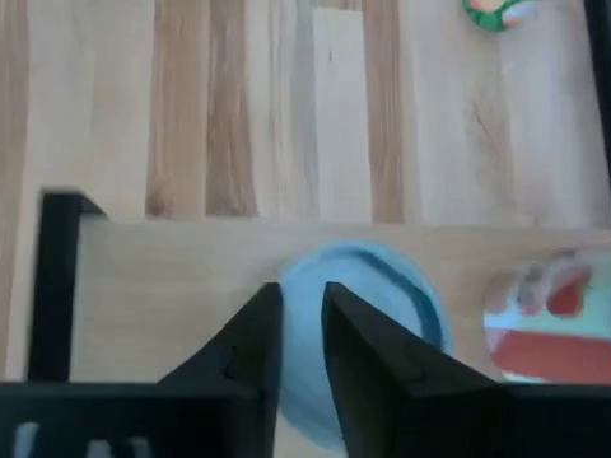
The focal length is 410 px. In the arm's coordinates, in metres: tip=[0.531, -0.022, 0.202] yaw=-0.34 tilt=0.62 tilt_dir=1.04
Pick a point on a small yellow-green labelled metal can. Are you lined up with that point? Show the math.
Small yellow-green labelled metal can: pixel (499, 19)
Where the gripper would land if lowered straight down: (237, 323)
Gap right in the image: about 0.227 m
Gap up in the image: about 0.262 m
Image right, in the arm's axes = (cos(yaw), sin(yaw)) = (cos(-0.34), sin(-0.34)) = (0.943, -0.333)
Image up, in the arm's axes = (-sin(yaw), cos(yaw)) = (0.333, 0.943)
Move = gap right * image right + gap up * image up = 0.227 * (0.943, -0.333) + 0.262 * (0.333, 0.943) = (0.301, 0.171) m
Target = tip + move = (0.531, -0.022) + (0.301, 0.171) = (0.832, 0.149) m
Length of the move = sqrt(0.301^2 + 0.171^2) = 0.346 m
Lined up (within 0.02 m)? 0.346 >= 0.02, so no
